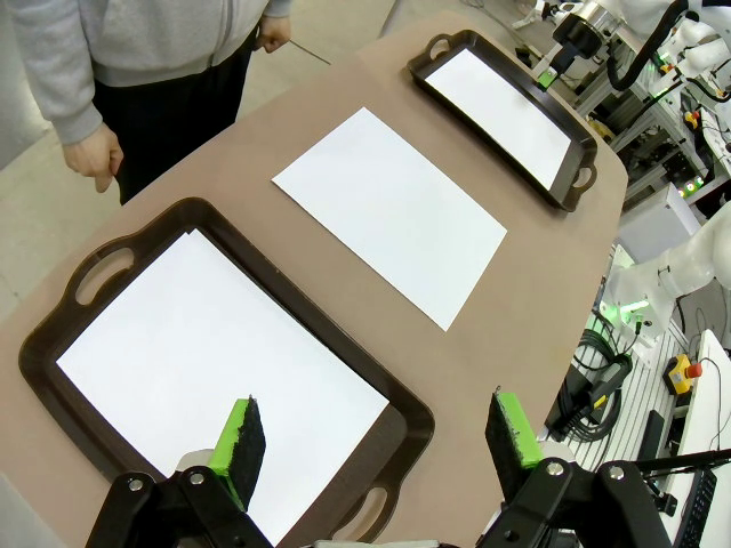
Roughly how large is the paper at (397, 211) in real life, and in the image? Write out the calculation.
Actual size ~ 29.3 cm
Edges: (318, 143), (476, 280)
Apparent size = sqrt((476 - 318)**2 + (280 - 143)**2) = 209 px
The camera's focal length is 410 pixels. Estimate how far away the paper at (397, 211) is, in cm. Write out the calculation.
Depth = focal length * actual size / apparent size = 410 * 29.3 / 209 = 57.5 cm
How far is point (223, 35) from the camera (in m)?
0.502
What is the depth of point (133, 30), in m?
0.386
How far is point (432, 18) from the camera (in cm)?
78.5
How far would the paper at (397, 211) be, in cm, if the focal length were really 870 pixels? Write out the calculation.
Depth = focal length * actual size / apparent size = 870 * 29.3 / 209 = 122.0 cm
